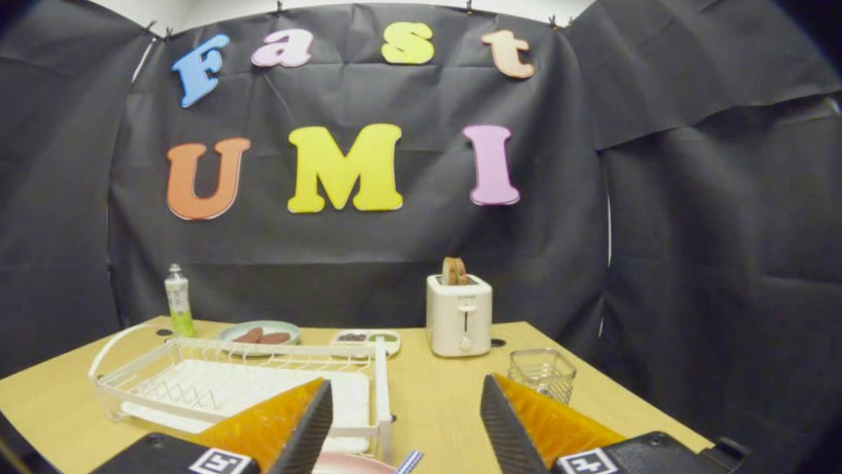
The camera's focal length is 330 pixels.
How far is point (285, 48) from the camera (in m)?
0.855
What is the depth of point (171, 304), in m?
0.594
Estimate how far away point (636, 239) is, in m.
0.824
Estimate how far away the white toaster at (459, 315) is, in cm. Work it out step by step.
Actual size ≈ 12.9 cm
Edges: (426, 315), (491, 315)
Size in the image = 491 - 426 = 65 px
Depth = focal length × actual size / size in the image = 330 × 12.9 / 65 = 65.5 cm
